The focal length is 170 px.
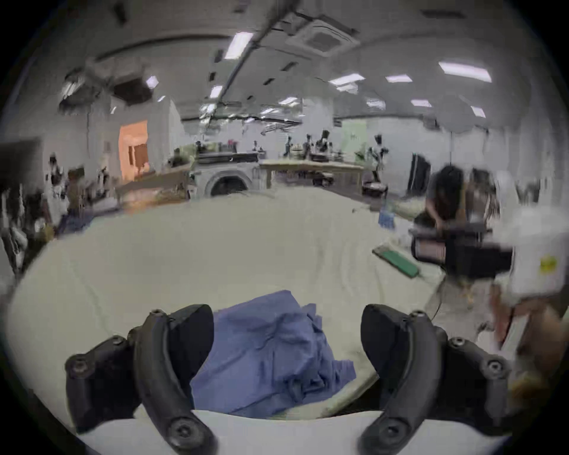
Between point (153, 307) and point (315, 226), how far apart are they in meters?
0.577

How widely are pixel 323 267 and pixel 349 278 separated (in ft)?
0.236

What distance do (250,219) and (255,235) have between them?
144mm

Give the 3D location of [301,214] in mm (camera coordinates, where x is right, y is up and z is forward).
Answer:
(74, 61, 756)

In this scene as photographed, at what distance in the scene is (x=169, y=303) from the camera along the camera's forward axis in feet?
0.867

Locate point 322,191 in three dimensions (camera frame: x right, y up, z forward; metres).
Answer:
(0.291, 0.286, 1.268)

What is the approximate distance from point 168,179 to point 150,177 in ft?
0.539

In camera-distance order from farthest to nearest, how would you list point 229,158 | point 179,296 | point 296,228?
point 229,158 > point 296,228 > point 179,296

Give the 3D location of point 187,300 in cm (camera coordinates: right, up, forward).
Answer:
(-19.5, -14.5, 28.1)

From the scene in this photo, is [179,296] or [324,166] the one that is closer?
[179,296]

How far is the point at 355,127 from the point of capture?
4.400m

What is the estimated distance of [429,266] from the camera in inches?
16.61

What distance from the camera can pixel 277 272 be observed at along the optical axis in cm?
39.5

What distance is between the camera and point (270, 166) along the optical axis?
1517 mm

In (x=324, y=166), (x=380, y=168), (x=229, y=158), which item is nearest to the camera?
(x=229, y=158)

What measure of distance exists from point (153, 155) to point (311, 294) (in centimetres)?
644.1

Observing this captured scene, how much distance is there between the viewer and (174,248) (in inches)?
17.47

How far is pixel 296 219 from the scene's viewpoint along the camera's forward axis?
707mm

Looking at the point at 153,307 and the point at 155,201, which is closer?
the point at 153,307

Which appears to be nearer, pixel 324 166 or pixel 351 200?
pixel 351 200

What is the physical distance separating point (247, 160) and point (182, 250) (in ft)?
3.855

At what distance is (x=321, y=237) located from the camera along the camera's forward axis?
1.875 ft

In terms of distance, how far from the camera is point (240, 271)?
0.386 m
